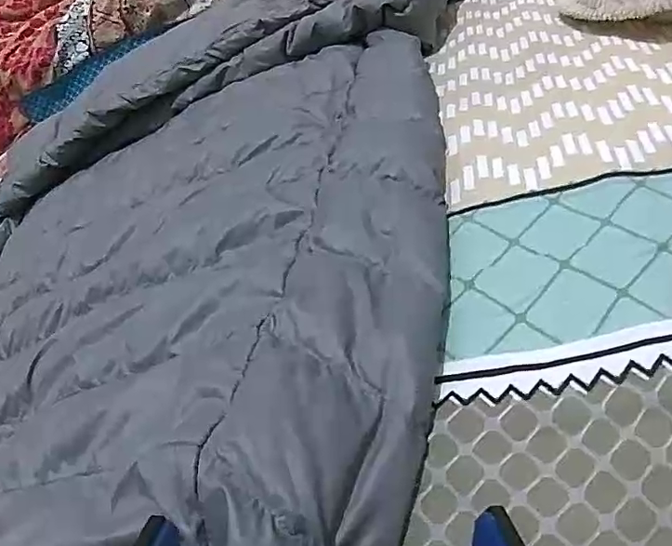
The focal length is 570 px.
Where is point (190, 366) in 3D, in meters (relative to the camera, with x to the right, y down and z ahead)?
(-0.051, 0.032, 0.195)

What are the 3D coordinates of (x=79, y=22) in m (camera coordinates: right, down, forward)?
(-0.413, -0.435, 0.821)

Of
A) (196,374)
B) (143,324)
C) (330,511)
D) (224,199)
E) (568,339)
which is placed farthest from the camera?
(224,199)

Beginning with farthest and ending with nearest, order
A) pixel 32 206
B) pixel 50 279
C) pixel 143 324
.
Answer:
1. pixel 32 206
2. pixel 50 279
3. pixel 143 324

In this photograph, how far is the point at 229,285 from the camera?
22.6 centimetres

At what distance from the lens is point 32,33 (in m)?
0.89

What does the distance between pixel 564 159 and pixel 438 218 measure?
0.203 ft

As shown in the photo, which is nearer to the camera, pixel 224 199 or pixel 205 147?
pixel 224 199

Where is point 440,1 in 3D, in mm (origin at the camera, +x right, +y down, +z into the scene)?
(72, -194, 366)

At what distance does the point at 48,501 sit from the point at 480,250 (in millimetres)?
189

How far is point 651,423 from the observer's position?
13.7cm

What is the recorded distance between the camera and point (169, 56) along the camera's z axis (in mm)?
453

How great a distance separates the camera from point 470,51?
1.113 ft

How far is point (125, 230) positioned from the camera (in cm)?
32.9

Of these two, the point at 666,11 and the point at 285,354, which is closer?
the point at 285,354

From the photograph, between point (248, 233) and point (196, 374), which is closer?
point (196, 374)

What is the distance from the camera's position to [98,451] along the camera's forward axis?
0.19 m

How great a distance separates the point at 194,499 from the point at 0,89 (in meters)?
1.00

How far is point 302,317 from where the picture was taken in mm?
197

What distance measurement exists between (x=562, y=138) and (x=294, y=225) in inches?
4.91

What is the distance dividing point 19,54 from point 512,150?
95.3cm

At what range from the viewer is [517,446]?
0.500ft

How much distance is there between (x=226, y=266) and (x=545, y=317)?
13.0 cm
